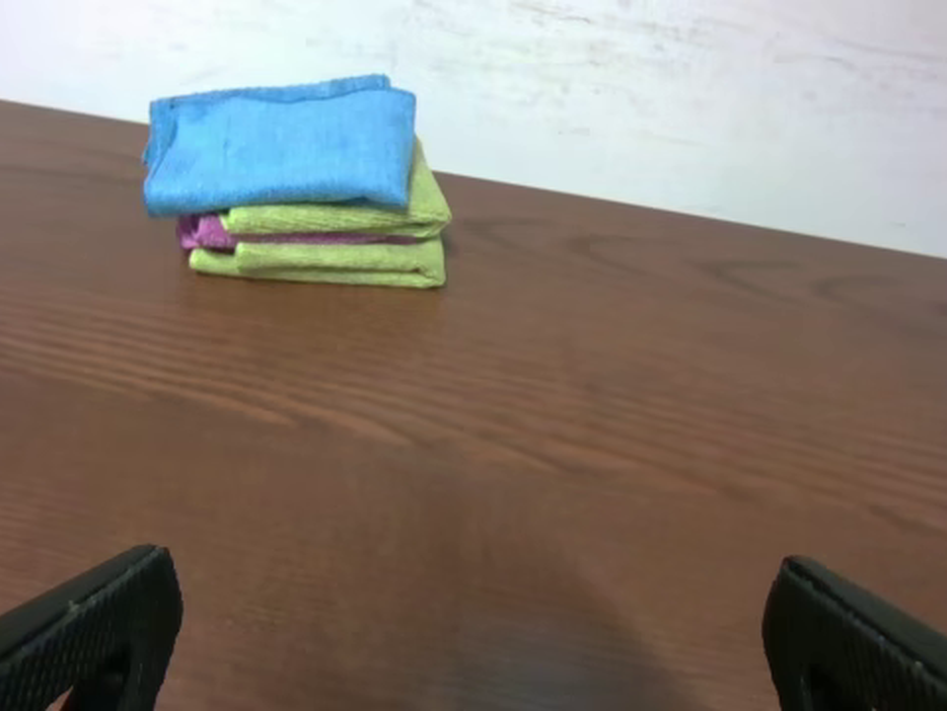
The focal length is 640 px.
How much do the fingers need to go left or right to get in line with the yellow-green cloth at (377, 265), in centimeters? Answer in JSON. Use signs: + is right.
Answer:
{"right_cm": -6.1}
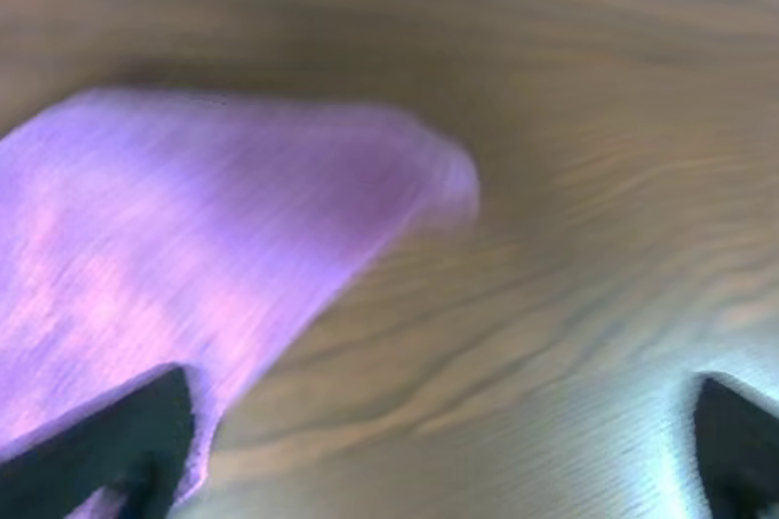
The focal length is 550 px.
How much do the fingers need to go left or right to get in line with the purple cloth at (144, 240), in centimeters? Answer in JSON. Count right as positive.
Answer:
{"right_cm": -12.6}
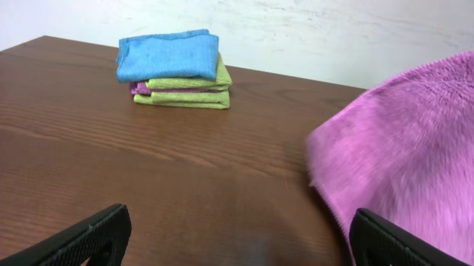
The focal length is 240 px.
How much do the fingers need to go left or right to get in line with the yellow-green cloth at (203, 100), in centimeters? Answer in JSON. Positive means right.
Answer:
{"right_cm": -6.3}
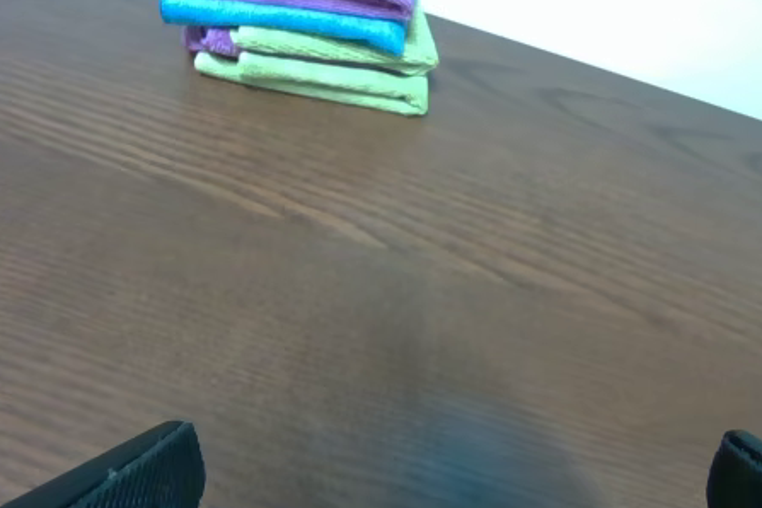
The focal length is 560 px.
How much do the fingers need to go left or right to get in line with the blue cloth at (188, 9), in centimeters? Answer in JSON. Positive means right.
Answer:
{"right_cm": -16.9}
